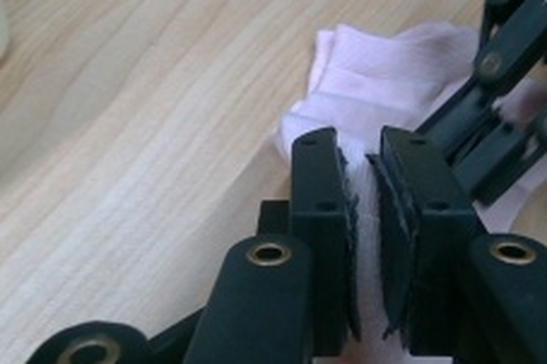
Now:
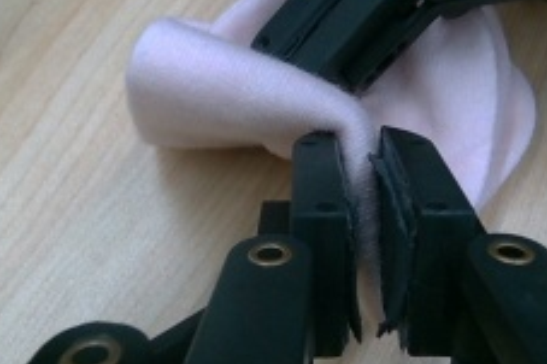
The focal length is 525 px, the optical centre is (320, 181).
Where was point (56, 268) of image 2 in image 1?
[173, 243]
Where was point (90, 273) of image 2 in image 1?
[200, 249]
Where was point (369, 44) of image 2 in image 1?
moved
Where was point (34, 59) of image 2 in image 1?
[153, 85]
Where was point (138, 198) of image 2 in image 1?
[236, 198]
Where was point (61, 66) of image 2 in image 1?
[174, 93]
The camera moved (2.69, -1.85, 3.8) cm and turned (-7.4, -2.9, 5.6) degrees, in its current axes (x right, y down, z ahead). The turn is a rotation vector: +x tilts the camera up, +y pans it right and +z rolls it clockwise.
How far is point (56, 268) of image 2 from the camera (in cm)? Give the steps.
In image 1: (173, 243)
Lens distortion: small
Corrected for the turn = (173, 243) rotated by (7.4, 2.9, -5.6) degrees = (206, 187)
Disparity in x = 206 - 56 = 150 px
Pixels from centre = 206 - 320 = -114 px
Depth = (focal length * move right - pixels from centre * move ahead) / disparity = (525 * 2.69 - (-114) * 3.8) / 150 = (1412.25 - (-433.2)) / 150 = 1845.45 / 150 = 12.3 cm
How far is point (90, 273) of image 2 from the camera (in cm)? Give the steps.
In image 1: (200, 249)
Lens distortion: small
Corrected for the turn = (200, 249) rotated by (7.4, 2.9, -5.6) degrees = (232, 190)
Disparity in x = 232 - 90 = 142 px
Pixels from centre = 232 - 320 = -88 px
Depth = (focal length * move right - pixels from centre * move ahead) / disparity = (525 * 2.69 - (-88) * 3.8) / 142 = (1412.25 - (-334.4)) / 142 = 1746.65 / 142 = 12.3 cm
